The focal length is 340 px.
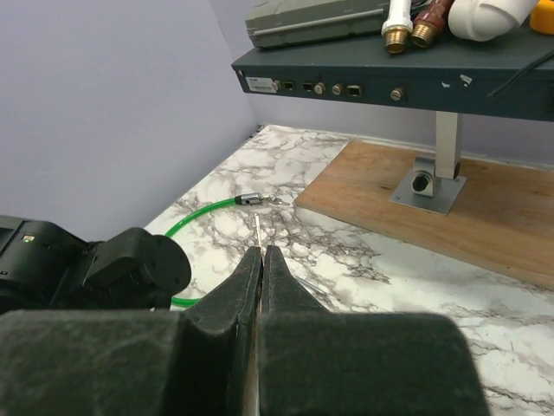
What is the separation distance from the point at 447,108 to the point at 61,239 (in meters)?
0.36

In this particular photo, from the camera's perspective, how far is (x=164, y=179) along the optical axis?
0.86 m

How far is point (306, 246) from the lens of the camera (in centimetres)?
59.9

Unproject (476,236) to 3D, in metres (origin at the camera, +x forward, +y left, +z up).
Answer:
(0.498, -0.292, -0.039)

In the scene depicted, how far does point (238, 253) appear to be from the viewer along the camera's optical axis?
0.64 meters

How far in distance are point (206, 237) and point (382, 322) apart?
688 millimetres

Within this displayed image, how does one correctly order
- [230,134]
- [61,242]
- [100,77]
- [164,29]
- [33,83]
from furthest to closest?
[230,134]
[164,29]
[100,77]
[33,83]
[61,242]

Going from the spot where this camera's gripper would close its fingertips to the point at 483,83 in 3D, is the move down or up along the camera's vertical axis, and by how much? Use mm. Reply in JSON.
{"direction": "up", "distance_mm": 119}

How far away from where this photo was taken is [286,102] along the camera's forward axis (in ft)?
2.95

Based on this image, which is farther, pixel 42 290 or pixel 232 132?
pixel 232 132

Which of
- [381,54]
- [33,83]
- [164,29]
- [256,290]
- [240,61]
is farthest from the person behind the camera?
[164,29]

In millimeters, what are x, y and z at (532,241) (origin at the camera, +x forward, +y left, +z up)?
(466, -352, -44)

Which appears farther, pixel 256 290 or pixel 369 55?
pixel 369 55

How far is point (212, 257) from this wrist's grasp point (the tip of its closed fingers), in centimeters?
52.0

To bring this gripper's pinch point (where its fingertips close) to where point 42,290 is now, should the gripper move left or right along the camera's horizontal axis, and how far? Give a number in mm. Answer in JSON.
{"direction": "left", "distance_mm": 182}

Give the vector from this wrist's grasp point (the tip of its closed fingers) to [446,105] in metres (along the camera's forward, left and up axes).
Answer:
(0.150, -0.154, 0.112)

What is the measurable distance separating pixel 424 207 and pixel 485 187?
0.350ft

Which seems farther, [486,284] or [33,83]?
[33,83]

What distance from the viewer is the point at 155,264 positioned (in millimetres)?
285

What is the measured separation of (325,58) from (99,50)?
1.771ft

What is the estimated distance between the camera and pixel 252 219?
0.70 metres

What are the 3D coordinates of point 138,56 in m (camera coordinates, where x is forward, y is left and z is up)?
(0.736, 0.307, 0.334)

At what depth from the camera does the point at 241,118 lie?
3.262ft

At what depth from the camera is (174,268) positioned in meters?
0.30

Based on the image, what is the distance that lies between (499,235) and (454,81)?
0.31 metres

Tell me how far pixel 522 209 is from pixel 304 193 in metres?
0.37

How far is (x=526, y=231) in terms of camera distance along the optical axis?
18.82 inches
